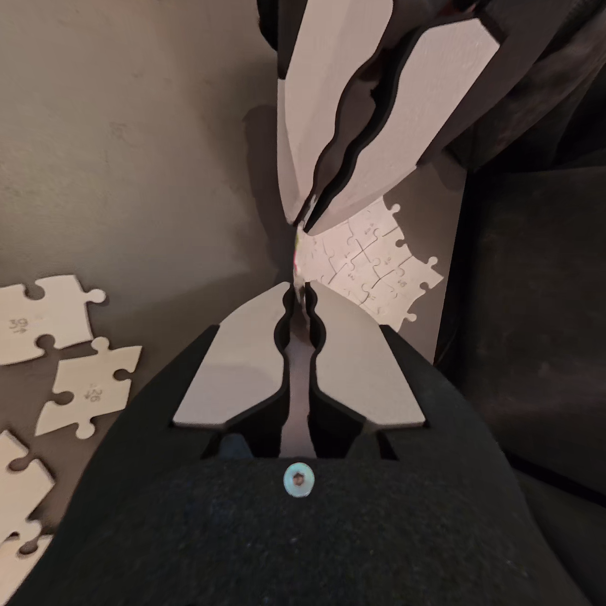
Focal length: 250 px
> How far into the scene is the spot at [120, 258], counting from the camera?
About 11.1 cm
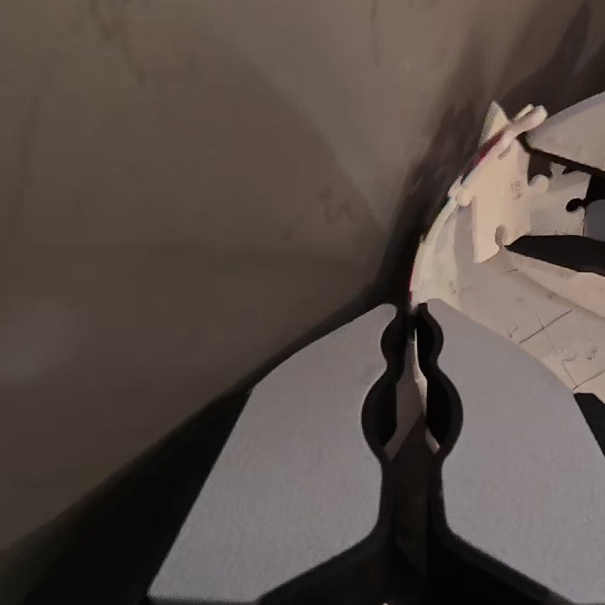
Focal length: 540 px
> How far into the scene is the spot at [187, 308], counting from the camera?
About 8.0 cm
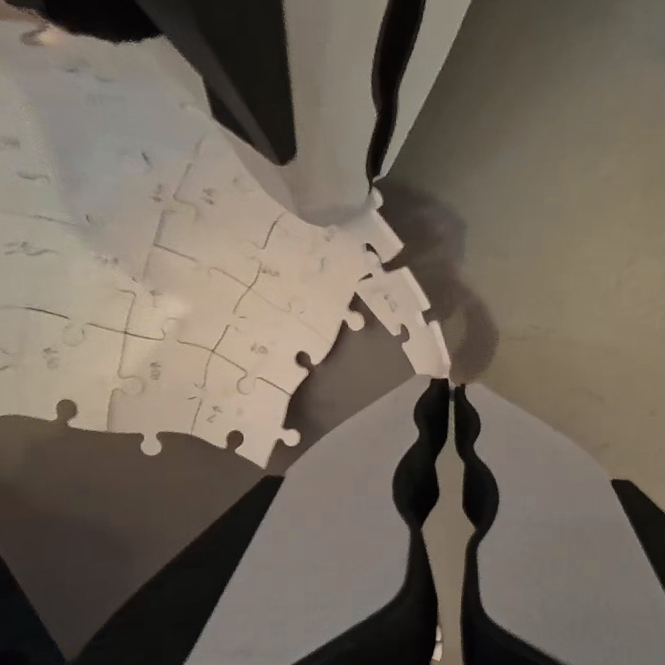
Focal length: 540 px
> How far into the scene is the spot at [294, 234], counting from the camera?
About 16.9 cm
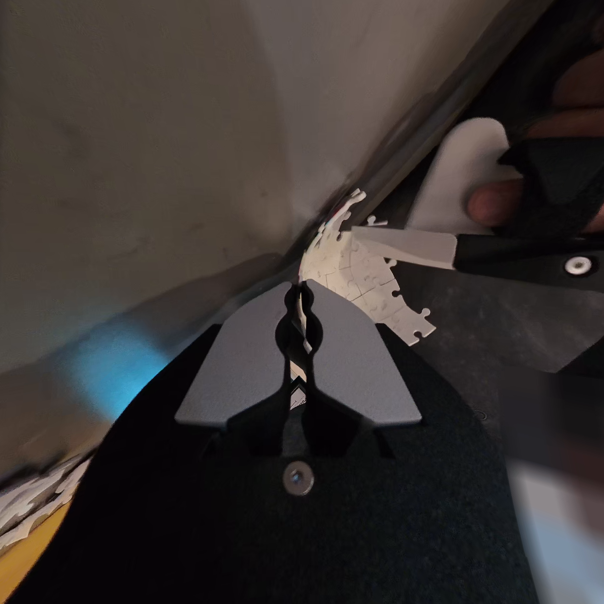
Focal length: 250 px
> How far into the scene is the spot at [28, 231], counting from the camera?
About 2.8 cm
